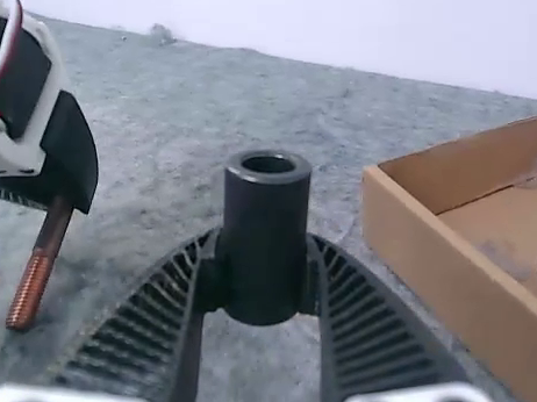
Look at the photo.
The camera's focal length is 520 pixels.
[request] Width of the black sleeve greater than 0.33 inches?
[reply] Yes
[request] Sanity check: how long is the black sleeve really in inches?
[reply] Roughly 1.6 inches
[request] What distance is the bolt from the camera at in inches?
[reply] Roughly 7.9 inches
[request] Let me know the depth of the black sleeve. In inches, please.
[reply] Roughly 4.4 inches
